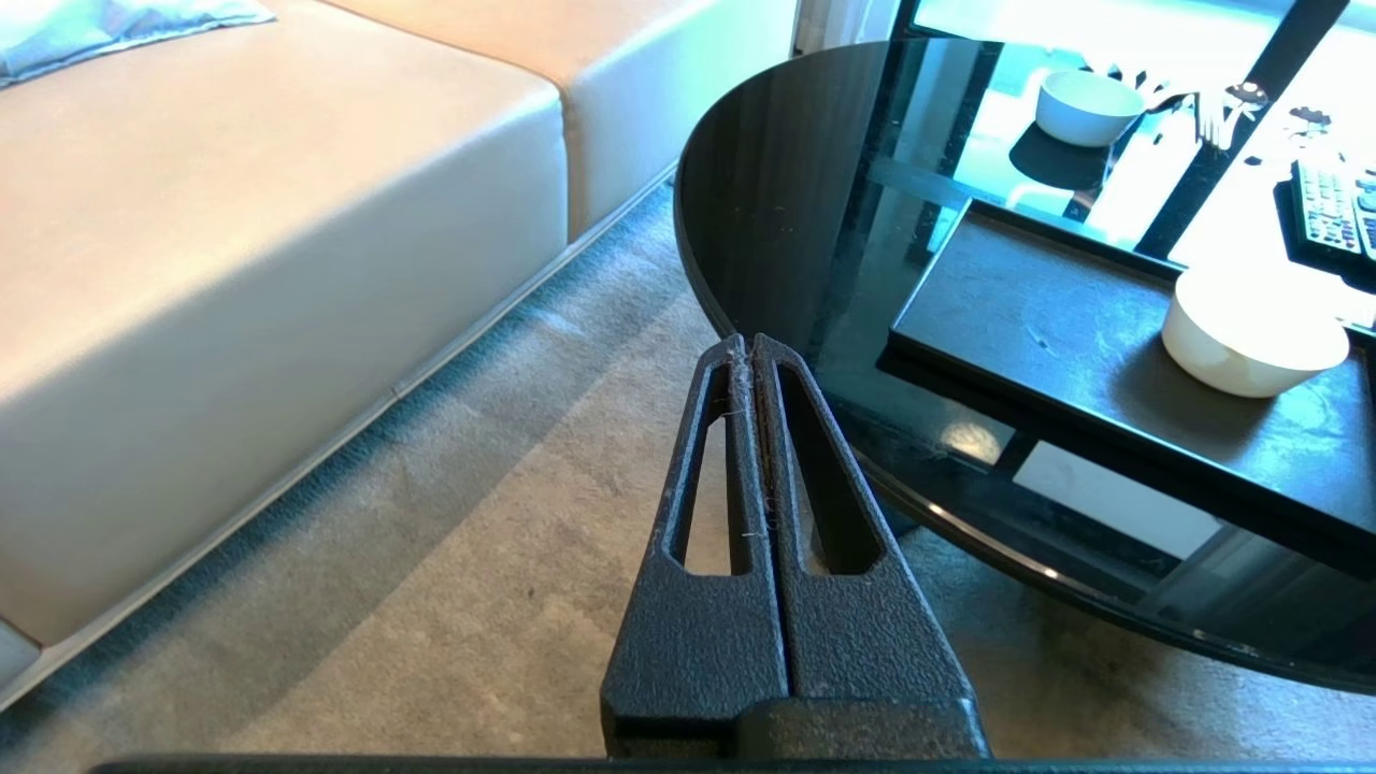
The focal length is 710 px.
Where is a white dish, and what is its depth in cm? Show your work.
Location: (1091, 105)
Edge pixels: (1039, 98), (1132, 120)
Span in the image = √((1132 − 1039)² + (120 − 98)²) = 96 px
Physical span ≈ 10.4 cm
Depth = focal length × physical span ÷ span in the image = 710 × 10.4 ÷ 96 = 76.9 cm
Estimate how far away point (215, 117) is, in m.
0.758
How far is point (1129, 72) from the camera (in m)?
0.977
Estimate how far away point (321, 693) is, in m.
0.780
